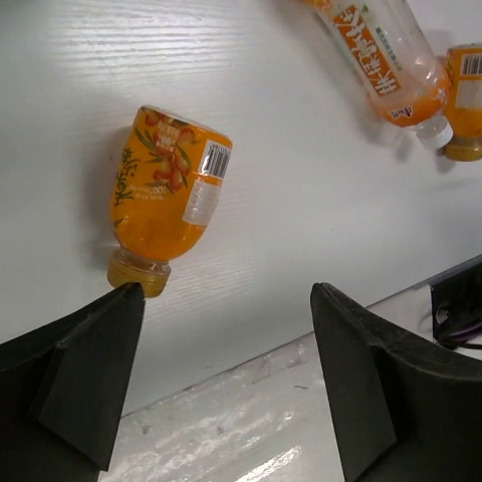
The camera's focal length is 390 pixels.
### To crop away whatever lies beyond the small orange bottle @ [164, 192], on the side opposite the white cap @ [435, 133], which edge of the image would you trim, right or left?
Left

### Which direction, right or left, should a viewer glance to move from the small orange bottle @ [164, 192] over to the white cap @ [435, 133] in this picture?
Right

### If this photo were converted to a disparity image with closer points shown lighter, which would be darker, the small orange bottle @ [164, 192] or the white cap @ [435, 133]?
The white cap

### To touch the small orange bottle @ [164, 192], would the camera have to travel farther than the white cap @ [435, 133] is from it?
No

